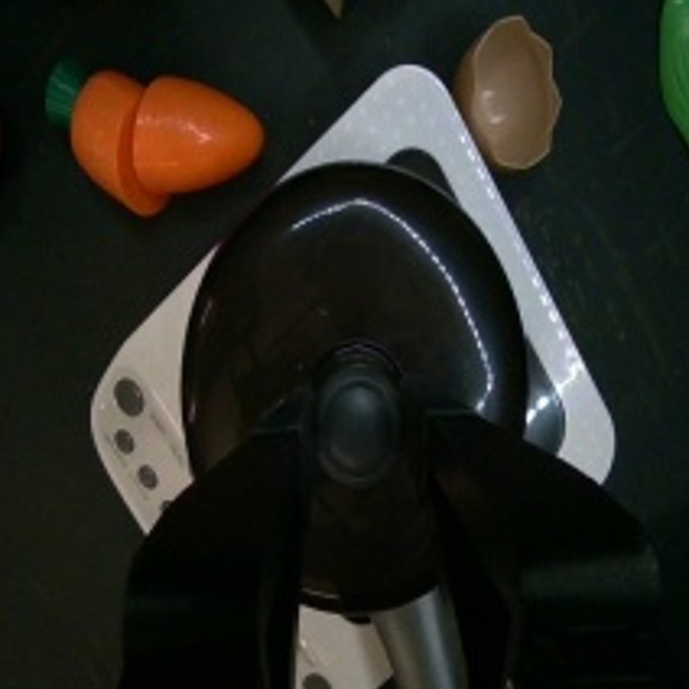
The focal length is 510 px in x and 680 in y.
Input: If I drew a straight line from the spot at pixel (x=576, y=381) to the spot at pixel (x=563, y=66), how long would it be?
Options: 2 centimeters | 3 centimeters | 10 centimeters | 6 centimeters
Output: 10 centimeters
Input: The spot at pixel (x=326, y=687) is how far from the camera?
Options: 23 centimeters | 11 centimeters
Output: 23 centimeters
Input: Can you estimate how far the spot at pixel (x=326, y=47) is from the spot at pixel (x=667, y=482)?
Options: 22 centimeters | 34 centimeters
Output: 22 centimeters
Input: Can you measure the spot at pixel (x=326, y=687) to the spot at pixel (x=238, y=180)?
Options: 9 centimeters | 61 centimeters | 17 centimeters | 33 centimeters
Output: 17 centimeters
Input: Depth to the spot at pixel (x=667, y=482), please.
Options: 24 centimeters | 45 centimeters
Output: 24 centimeters
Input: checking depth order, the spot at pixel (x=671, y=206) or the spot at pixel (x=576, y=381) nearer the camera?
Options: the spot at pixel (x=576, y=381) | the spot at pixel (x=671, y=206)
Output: the spot at pixel (x=576, y=381)
